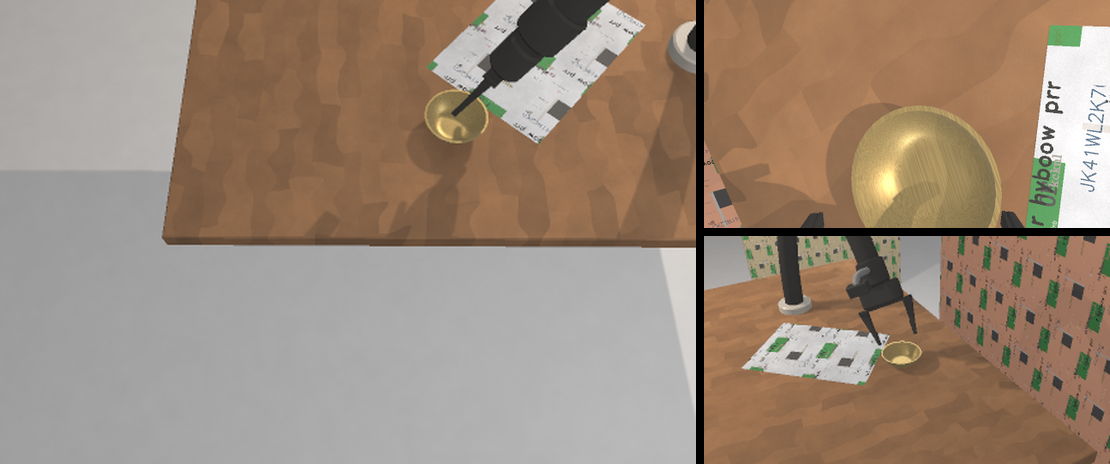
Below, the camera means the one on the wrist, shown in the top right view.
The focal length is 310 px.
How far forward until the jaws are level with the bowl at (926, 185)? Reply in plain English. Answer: Along the tool axis, the bowl at (926, 185) sits beyond the tool tip by 0.051 meters.
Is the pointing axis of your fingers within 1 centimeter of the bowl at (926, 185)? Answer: No
